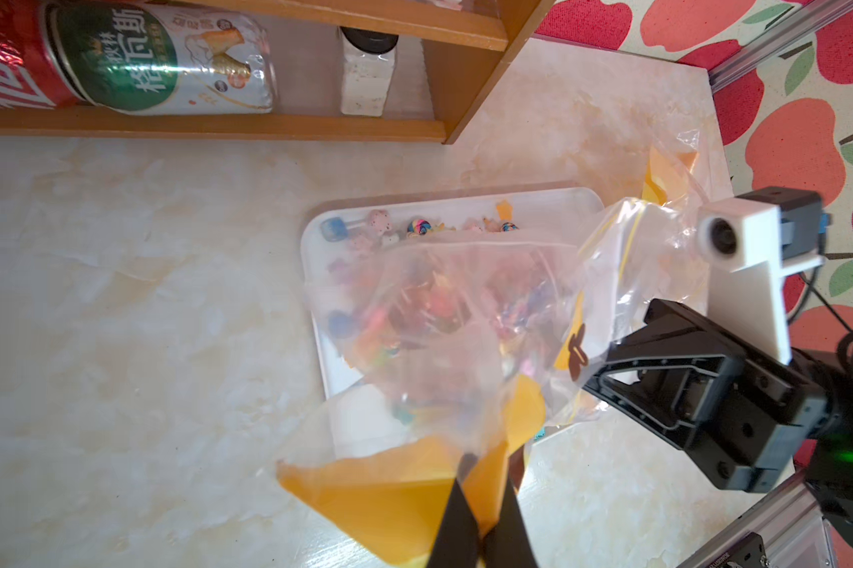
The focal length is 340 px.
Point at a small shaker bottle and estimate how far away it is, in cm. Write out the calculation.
Position in the image: (368, 47)
Edge pixels: (343, 70), (392, 75)
Size in pixels = sqrt((392 - 343)^2 + (75 - 70)^2) = 49 px
Physical size: about 3.7 cm
Distance from the camera = focal length * physical size / size in pixels = 340 * 3.7 / 49 = 25.7 cm
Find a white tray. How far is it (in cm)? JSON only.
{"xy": [559, 208], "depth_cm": 44.2}
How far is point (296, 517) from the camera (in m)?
0.288
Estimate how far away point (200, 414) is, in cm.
27.2
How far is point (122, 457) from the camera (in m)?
0.250
